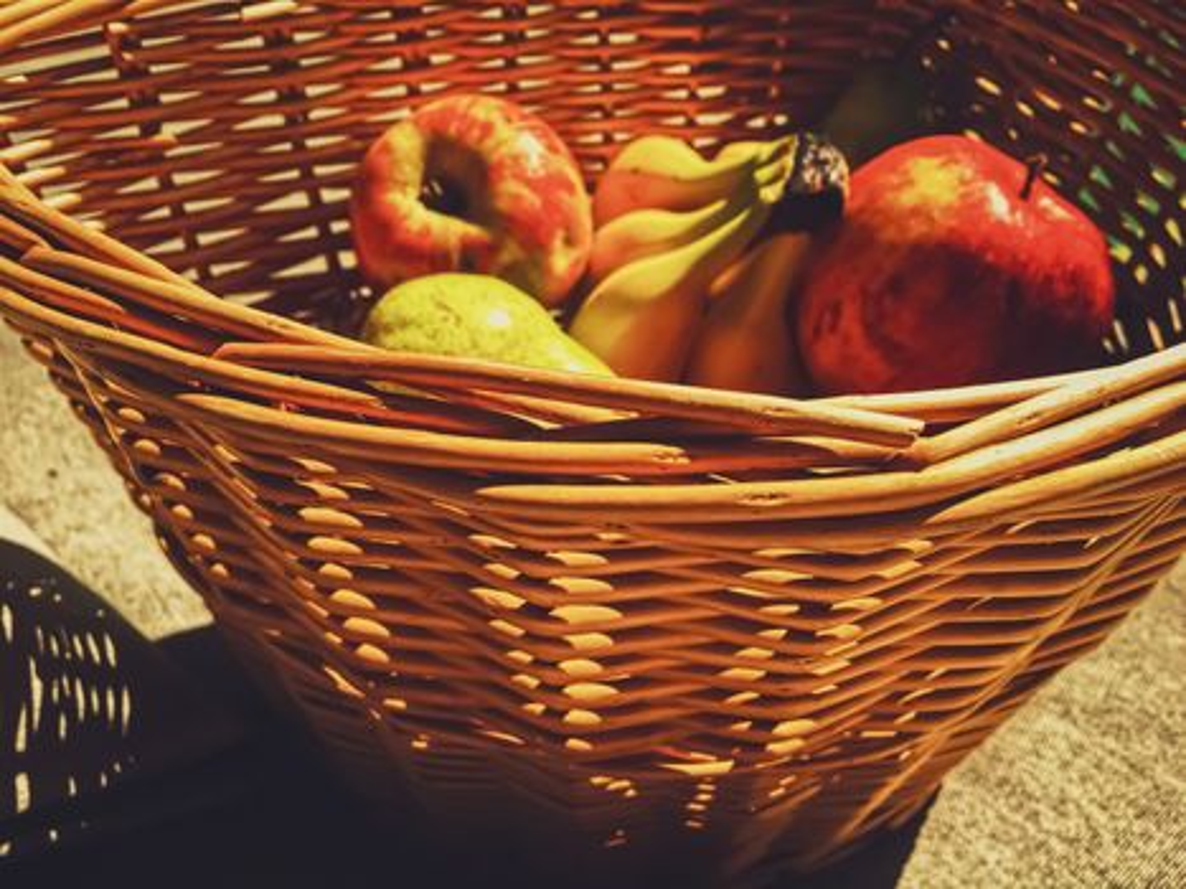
What's the grasp width for the yellow banana at pixel (661, 300)? Round it. Answer in a sentence. Edge to edge, the yellow banana at pixel (661, 300) spans 0.03 meters.
Let me know the depth of the green pear at pixel (476, 323). Round it. Answer in a sentence. By my estimate, the green pear at pixel (476, 323) is 0.60 meters from the camera.
